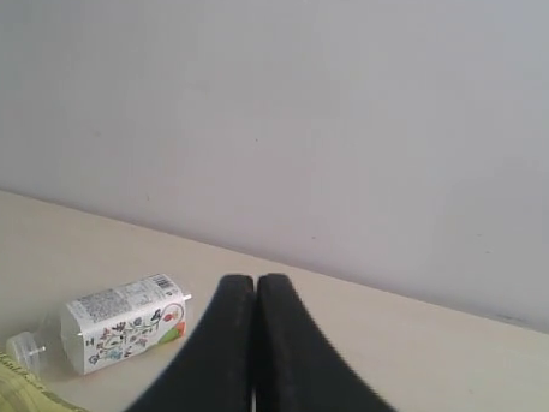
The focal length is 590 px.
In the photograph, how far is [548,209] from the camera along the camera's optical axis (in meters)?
0.69

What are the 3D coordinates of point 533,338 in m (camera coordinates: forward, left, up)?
(0.737, -0.306, -0.154)

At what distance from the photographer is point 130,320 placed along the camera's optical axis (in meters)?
0.59

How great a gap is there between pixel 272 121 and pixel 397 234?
0.700 ft

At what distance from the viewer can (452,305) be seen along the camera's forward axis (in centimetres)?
78.5

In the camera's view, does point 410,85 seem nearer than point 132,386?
No

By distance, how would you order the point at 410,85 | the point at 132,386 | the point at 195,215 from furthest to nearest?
the point at 195,215
the point at 410,85
the point at 132,386

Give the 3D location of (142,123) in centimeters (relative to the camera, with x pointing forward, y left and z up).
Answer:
(80.6, 18.3, 11.4)

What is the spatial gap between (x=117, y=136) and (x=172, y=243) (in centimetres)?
17.1

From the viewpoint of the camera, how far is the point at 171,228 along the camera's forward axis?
0.87m

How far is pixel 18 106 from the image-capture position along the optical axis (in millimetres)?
859

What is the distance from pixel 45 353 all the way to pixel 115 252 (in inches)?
9.86

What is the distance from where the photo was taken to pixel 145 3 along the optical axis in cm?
72.7

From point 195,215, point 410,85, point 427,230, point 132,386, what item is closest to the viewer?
point 132,386

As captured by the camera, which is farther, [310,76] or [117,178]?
[117,178]

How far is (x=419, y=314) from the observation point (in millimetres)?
752

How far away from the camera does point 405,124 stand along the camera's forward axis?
697 mm

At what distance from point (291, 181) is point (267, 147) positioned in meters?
0.06

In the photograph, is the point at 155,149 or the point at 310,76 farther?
the point at 155,149

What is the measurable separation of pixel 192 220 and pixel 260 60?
0.858 feet

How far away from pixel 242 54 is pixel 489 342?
1.470 ft

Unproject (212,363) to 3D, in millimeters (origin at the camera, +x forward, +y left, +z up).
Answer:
(85, 9, -22)

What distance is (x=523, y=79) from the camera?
638mm
